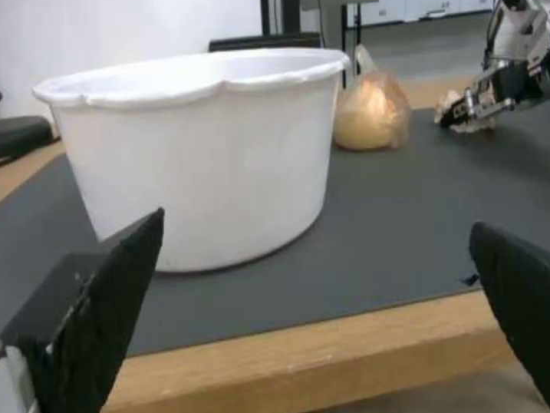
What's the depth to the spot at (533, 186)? Roughly 30.5 cm
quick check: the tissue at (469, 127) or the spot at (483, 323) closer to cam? The spot at (483, 323)
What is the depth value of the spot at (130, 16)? Roughly 72.9 cm
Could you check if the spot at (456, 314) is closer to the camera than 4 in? No
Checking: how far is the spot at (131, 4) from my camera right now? Roughly 72.4 cm
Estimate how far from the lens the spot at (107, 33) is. Roughly 73.0 cm
